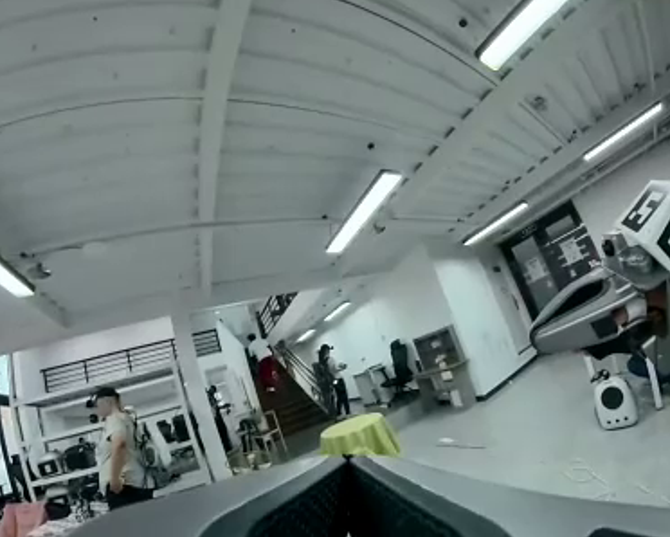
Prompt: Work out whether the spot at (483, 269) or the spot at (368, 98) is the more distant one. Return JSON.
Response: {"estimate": "spot at (483, 269)"}

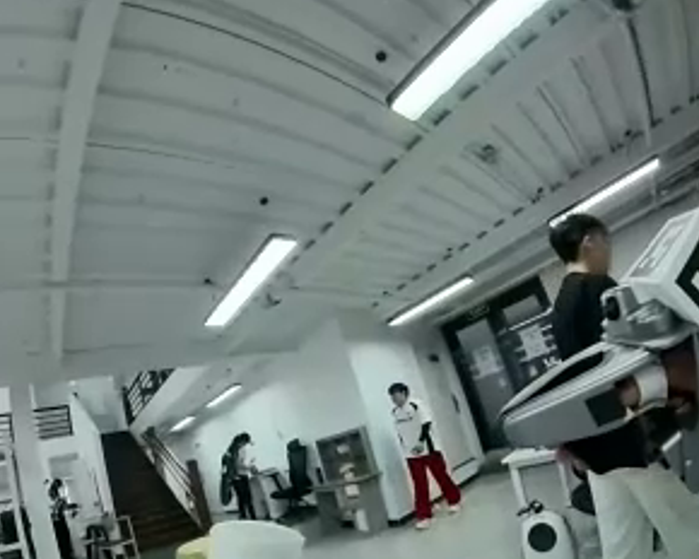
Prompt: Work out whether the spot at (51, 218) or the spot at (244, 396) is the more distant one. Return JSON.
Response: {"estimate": "spot at (244, 396)"}

